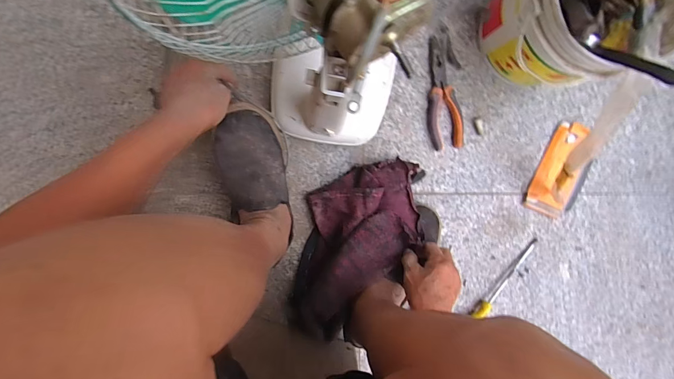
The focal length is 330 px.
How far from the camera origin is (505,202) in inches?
23.25

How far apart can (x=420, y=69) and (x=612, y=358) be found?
65.5cm

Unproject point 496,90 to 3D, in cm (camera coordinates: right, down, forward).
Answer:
(27.0, -16.8, 56.2)

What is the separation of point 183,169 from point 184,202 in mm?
55

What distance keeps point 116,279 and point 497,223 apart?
60.3 centimetres

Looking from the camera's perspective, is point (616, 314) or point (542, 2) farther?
point (616, 314)

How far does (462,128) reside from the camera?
1.820ft

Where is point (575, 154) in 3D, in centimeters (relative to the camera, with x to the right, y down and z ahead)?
(34.7, -5.1, 48.4)

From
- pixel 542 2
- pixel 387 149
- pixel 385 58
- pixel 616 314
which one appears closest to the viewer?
pixel 542 2

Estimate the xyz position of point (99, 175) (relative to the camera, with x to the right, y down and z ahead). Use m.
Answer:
(-0.202, -0.012, 0.283)

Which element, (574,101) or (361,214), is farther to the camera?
(574,101)

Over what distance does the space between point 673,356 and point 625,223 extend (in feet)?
0.936

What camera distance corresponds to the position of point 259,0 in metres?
0.241

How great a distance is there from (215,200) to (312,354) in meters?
0.294

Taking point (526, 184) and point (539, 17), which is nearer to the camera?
point (539, 17)

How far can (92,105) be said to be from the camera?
51.8 cm

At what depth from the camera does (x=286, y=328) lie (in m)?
0.569

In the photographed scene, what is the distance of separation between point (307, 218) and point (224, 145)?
0.193 meters

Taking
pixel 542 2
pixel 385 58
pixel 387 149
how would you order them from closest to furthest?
pixel 542 2
pixel 385 58
pixel 387 149

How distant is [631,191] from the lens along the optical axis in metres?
0.599

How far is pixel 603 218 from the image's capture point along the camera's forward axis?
603 mm

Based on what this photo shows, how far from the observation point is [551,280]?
61.4cm

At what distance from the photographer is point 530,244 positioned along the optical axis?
60.3 cm
